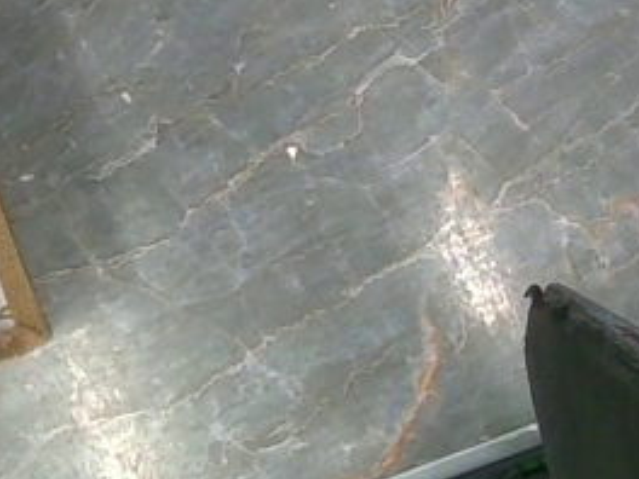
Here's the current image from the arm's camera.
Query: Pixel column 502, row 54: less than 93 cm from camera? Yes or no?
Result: Yes
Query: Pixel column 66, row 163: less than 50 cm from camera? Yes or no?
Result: Yes
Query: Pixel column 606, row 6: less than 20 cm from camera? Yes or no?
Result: No
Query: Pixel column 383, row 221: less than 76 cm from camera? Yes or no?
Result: Yes
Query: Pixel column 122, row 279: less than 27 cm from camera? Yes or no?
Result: No
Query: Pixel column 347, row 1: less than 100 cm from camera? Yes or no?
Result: Yes
